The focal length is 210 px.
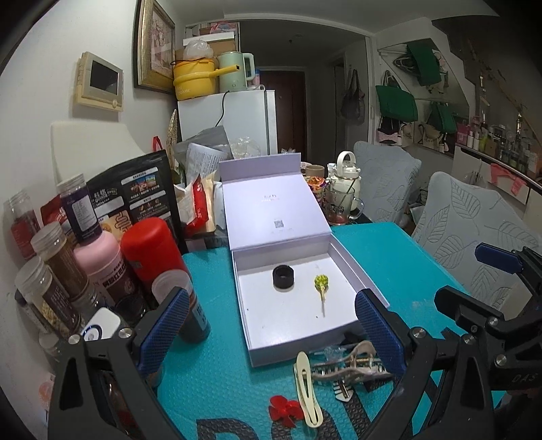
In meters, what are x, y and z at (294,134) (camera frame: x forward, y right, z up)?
(3.665, 0.464, 1.810)

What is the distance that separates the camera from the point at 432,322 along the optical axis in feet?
0.886

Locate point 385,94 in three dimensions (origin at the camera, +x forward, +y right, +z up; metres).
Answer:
(1.360, 1.037, 1.204)

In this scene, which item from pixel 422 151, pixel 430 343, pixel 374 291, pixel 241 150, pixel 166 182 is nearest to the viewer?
pixel 430 343

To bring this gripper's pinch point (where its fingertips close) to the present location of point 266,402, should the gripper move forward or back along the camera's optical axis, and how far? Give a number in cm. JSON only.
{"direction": "forward", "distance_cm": 7.6}

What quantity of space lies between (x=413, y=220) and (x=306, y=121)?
2817mm

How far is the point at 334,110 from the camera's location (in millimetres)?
2685

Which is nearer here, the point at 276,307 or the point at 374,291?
the point at 374,291

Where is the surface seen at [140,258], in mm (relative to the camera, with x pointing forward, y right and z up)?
(298, -217, -48)

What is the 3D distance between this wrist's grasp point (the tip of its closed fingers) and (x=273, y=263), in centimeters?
32.1

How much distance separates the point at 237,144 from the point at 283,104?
329.1cm

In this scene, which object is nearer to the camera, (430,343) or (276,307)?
(430,343)

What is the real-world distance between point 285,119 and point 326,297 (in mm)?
3832

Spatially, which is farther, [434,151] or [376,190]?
[434,151]

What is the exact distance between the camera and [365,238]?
19.80 inches

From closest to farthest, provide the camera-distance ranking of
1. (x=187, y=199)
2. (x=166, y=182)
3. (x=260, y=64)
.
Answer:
(x=166, y=182)
(x=187, y=199)
(x=260, y=64)

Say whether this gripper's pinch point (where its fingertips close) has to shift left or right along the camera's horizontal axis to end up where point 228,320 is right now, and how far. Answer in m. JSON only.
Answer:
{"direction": "left", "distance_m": 0.072}

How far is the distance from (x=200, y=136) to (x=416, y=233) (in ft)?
2.503

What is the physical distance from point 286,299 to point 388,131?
1955mm

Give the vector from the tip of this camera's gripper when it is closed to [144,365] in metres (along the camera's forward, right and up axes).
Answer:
(-0.075, -0.047, -0.017)

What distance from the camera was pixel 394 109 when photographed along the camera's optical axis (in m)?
1.392

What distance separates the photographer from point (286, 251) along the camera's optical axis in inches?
17.35

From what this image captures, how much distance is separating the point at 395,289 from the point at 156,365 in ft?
1.405

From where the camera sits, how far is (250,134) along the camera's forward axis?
3.297 ft

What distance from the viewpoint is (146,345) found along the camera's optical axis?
61 mm

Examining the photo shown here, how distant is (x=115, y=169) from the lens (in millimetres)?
316

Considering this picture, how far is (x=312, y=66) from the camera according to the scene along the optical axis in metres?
2.797
